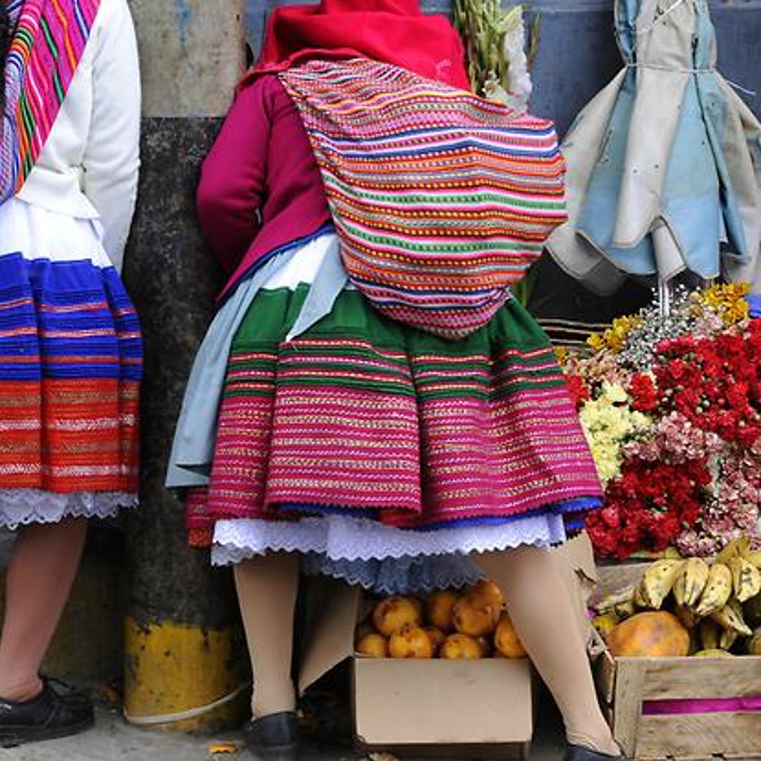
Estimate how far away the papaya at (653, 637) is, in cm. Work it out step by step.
Edge pixels: (604, 637), (691, 637)
True size ≈ 19.2 cm
Size in the image = 691 − 604 = 87 px
Focal length ≈ 2050 px
Depth = focal length × true size ÷ size in the image = 2050 × 19.2 ÷ 87 = 452.4 cm
